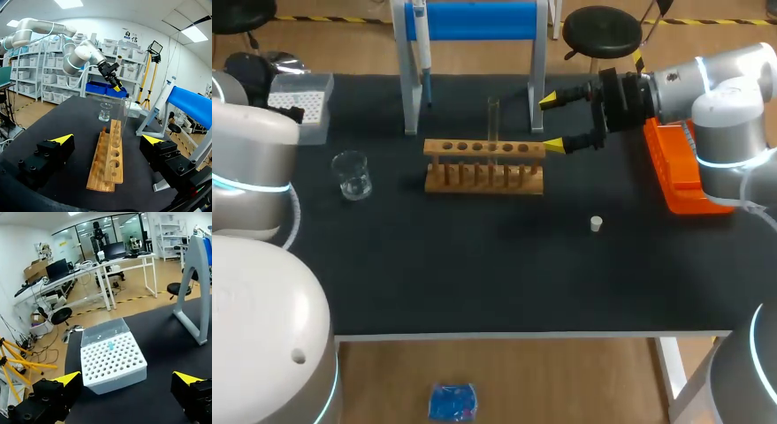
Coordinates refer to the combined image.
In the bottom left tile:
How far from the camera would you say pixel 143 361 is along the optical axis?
219 mm

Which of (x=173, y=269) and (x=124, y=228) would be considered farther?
(x=124, y=228)

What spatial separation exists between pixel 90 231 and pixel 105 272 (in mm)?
4326

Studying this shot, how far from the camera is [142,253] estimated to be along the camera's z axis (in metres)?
1.604

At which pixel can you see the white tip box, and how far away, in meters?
[111,357], 0.247 meters

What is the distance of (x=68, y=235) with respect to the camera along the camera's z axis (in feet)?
14.589

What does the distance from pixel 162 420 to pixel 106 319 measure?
1.671 m

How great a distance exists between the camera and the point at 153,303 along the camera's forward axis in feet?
5.988

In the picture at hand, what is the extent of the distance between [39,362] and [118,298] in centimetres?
169.7

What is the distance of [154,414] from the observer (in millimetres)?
176

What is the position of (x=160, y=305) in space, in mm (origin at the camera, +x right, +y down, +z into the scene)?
(806, -195, 1731)

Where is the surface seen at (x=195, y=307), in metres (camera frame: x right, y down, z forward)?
(0.335, -0.045, 0.379)

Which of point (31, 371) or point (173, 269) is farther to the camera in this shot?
point (173, 269)

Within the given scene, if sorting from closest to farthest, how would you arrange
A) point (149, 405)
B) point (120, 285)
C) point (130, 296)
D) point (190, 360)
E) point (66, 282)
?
point (149, 405) < point (190, 360) < point (130, 296) < point (120, 285) < point (66, 282)

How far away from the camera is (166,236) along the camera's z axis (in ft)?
10.777

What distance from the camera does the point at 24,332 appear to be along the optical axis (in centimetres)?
204.8

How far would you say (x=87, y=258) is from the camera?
204.54 inches

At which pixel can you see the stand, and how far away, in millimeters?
(203, 270), 189 millimeters

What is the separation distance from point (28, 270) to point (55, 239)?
3.336 meters
